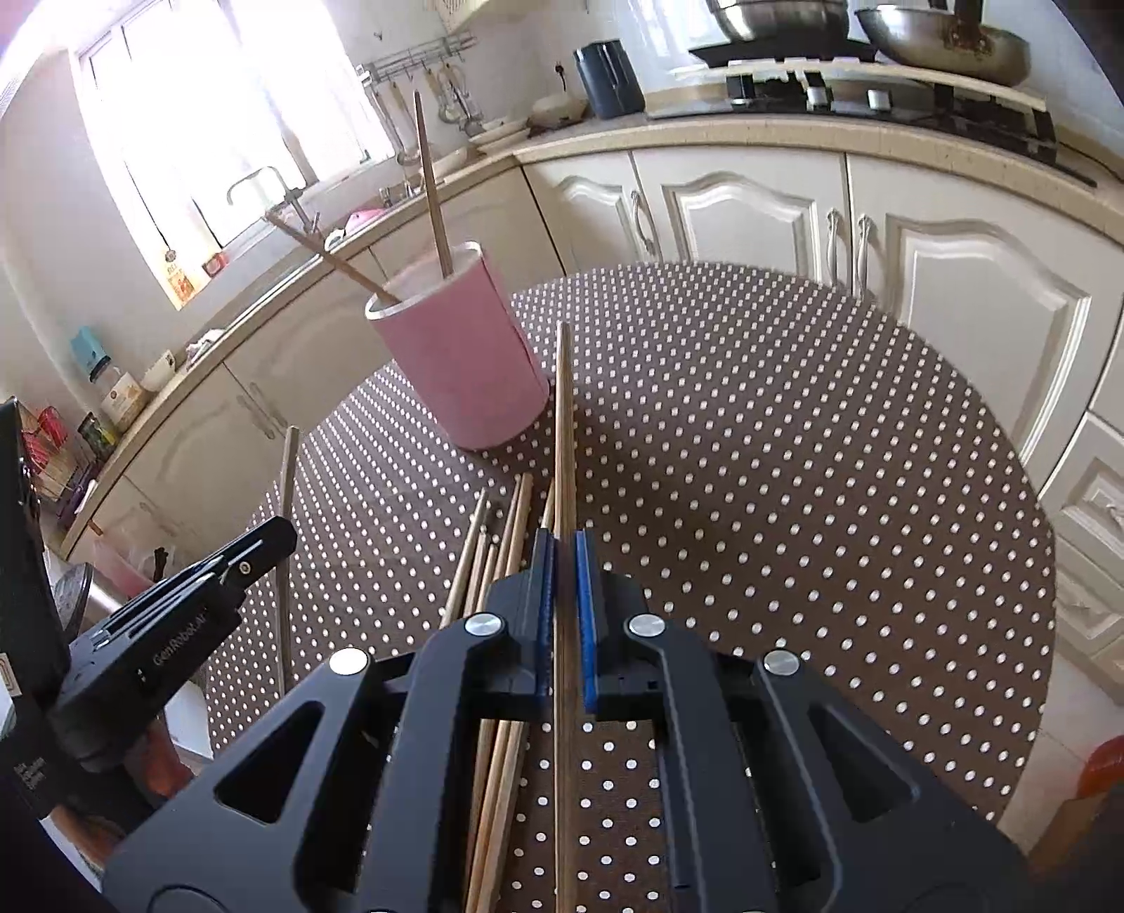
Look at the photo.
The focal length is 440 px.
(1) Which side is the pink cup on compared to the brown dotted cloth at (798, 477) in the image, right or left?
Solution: left
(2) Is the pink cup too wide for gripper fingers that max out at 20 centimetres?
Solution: no
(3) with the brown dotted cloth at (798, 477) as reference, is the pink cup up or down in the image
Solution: up
